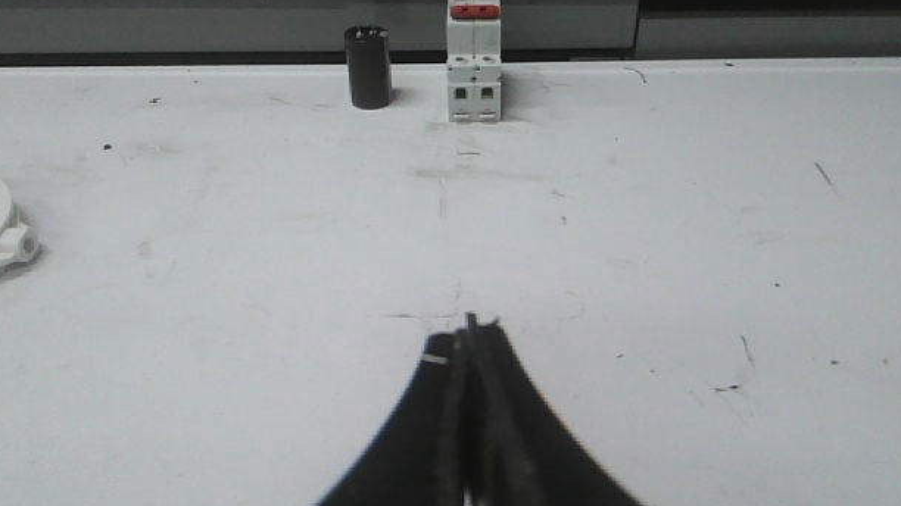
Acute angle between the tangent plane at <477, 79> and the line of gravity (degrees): 2
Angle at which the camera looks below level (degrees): 40
